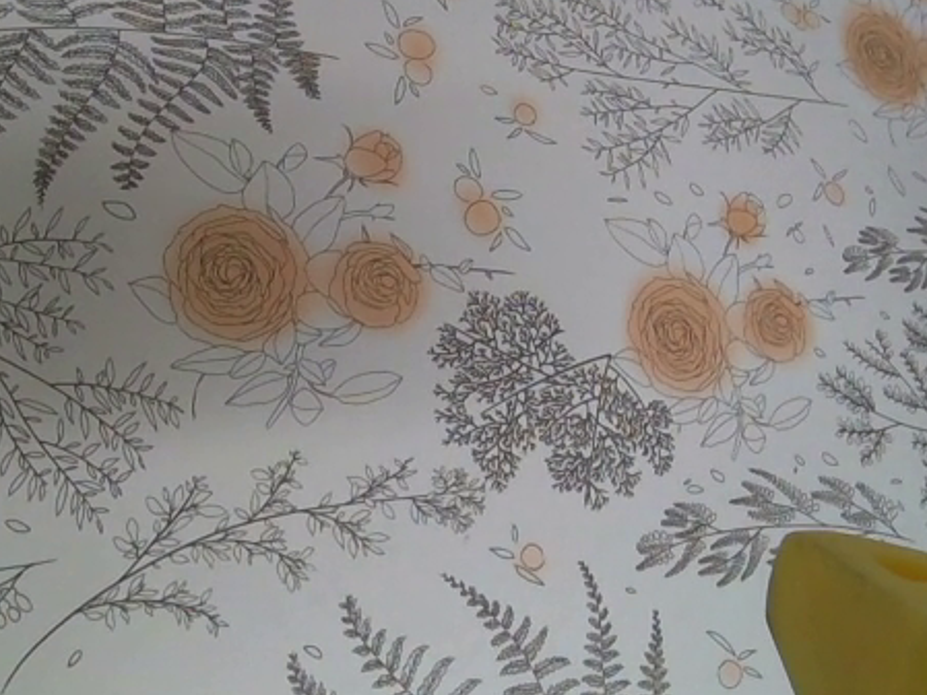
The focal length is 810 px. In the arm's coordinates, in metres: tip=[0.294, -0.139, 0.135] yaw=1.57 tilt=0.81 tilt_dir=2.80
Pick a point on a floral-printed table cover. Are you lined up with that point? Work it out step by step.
Floral-printed table cover: pixel (356, 227)
Going straight down, the gripper lands at: (210, 553)
Gap right in the image: about 0.040 m
Gap up in the image: about 0.091 m
Image right, in the arm's axes = (cos(yaw), sin(yaw)) = (cos(1.57), sin(1.57)) = (0.001, 1.000)
Image up, in the arm's axes = (-sin(yaw), cos(yaw)) = (-1.000, 0.001)
Move = gap right * image right + gap up * image up = 0.040 * (0.001, 1.000) + 0.091 * (-1.000, 0.001) = (-0.091, 0.040) m
New position = tip + move = (0.294, -0.139) + (-0.091, 0.040) = (0.203, -0.099) m
Length of the move = sqrt((-0.091)^2 + 0.040^2) = 0.099 m
Lined up (within 0.02 m)? 0.099 >= 0.02, so no
